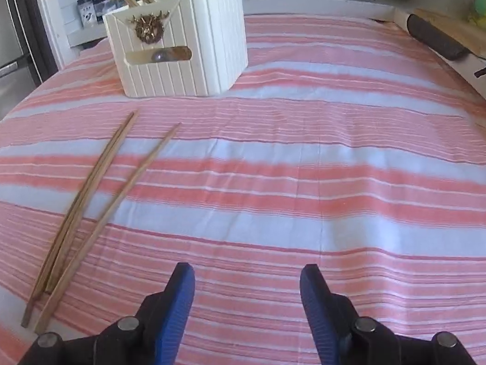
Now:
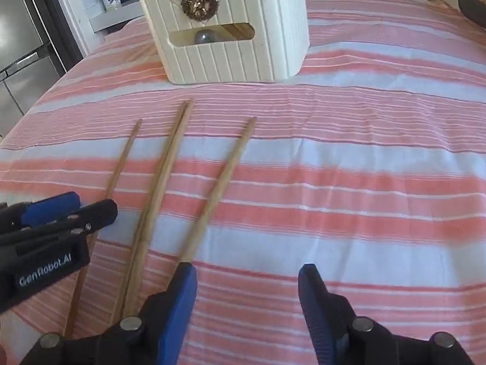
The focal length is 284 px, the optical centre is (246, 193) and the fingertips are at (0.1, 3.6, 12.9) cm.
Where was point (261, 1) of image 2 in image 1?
[196, 28]
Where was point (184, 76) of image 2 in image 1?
[136, 90]
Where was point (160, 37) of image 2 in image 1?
[118, 57]
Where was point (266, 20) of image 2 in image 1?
[201, 44]
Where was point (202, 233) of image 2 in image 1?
[119, 205]
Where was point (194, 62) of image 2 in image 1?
[144, 78]
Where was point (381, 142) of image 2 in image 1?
[284, 141]
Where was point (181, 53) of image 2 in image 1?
[134, 71]
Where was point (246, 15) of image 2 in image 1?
[185, 40]
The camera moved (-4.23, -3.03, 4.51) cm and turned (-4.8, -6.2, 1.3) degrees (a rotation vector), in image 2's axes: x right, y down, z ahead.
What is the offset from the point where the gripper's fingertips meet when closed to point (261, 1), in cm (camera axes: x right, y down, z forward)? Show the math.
Match in image 1: (196, 28)
Lens distortion: too large to triangulate
Estimated depth ~ 20.7 cm
Right of the camera ~ 1.3 cm
Down from the camera ~ -16.8 cm
Offset = (right, down, depth) - fingertips = (1.3, -16.8, 20.7) - (0.1, 3.6, 12.9) = (1.2, -20.4, 7.8) cm
Is that point where the fingertips would close? no
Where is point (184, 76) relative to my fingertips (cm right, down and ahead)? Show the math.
Match in image 1: (136, 90)
Lens distortion: too large to triangulate
Estimated depth ~ 29.7 cm
Right of the camera ~ -7.0 cm
Down from the camera ~ -13.4 cm
Offset = (right, down, depth) - fingertips = (-7.0, -13.4, 29.7) - (0.1, 3.6, 12.9) = (-7.1, -17.0, 16.8) cm
Is that point where the fingertips would close? no
